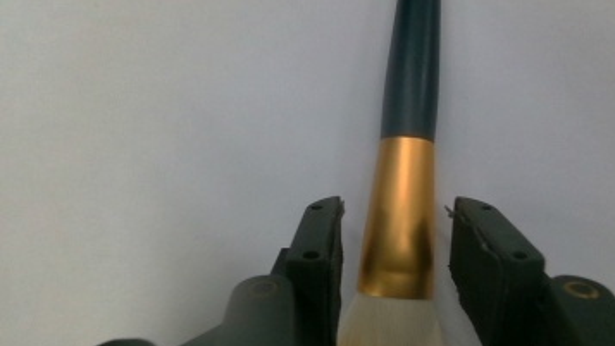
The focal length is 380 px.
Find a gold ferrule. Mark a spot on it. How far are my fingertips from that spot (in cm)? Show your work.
Where the fingertips would meet: at (394, 226), depth ~ 11.2 cm
Gold ferrule: at (397, 255), depth ~ 10.7 cm
Ahead = object depth - fingertip depth = 10.7 - 11.2 = -0.5 cm
Right of the fingertips ~ 0.0 cm
Down from the fingertips ~ 0.8 cm
Total distance = sqrt(ahead**2 + right**2 + down**2) = sqrt((-0.5)**2 + 0.0**2 + 0.8**2) = 0.9 cm
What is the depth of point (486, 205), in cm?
9.1
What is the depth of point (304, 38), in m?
0.129
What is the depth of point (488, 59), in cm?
12.3
